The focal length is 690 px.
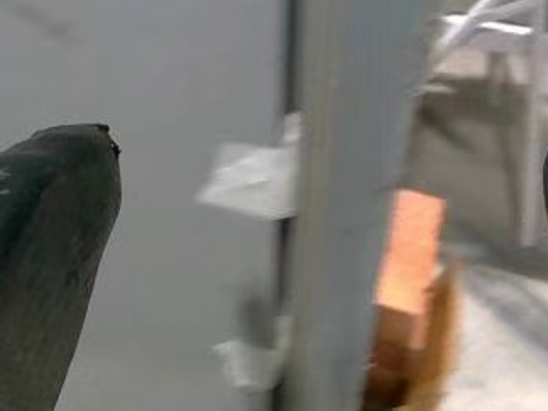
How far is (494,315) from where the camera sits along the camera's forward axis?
1015 millimetres

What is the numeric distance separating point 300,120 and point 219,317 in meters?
0.120

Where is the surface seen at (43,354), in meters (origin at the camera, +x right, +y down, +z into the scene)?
(-0.025, 0.016, 0.078)

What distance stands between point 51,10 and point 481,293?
917 mm

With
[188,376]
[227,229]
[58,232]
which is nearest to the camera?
[58,232]

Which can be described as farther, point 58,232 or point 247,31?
point 247,31

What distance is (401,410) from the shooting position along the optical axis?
884mm

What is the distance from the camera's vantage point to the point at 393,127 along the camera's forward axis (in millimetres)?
249

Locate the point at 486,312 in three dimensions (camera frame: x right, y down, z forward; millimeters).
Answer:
(309, 154, 1019)

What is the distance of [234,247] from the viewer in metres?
0.298

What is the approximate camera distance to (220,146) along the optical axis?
0.263 metres

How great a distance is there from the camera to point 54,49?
0.247 metres

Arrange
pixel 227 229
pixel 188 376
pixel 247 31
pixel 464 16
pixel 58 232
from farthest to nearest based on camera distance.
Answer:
pixel 464 16 → pixel 188 376 → pixel 227 229 → pixel 247 31 → pixel 58 232

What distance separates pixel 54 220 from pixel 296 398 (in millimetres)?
301

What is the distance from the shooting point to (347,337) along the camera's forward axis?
1.090 ft

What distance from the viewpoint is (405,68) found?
0.232 meters

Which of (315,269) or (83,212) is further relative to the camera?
(315,269)

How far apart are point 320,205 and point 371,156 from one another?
0.029 meters

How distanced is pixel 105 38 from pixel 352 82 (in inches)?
3.48

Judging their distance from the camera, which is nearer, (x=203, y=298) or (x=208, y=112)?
(x=208, y=112)

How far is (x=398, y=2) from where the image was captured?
0.701 ft

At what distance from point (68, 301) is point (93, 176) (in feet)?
0.055

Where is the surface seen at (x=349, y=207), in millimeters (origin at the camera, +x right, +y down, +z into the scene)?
(30, 0, 273)
